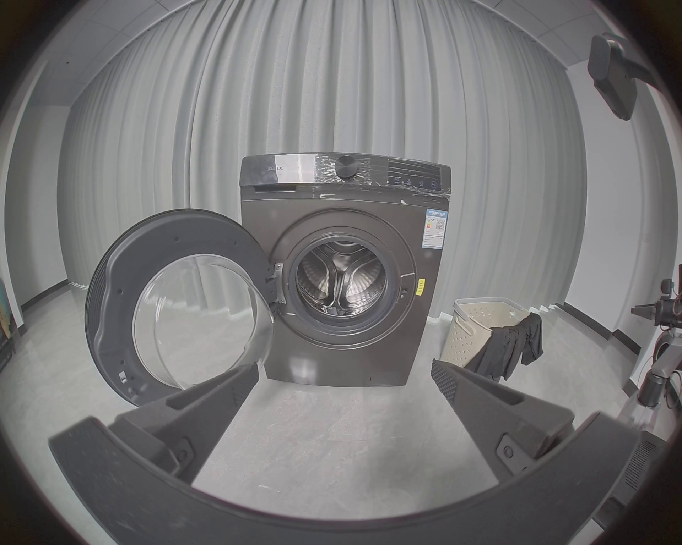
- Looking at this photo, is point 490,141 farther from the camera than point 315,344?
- Yes
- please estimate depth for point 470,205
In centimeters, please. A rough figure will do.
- ~99 cm
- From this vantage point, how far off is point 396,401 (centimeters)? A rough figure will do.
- ~64 cm
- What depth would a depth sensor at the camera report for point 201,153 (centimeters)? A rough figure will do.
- ~82 cm
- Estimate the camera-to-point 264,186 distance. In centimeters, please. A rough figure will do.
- ~45 cm
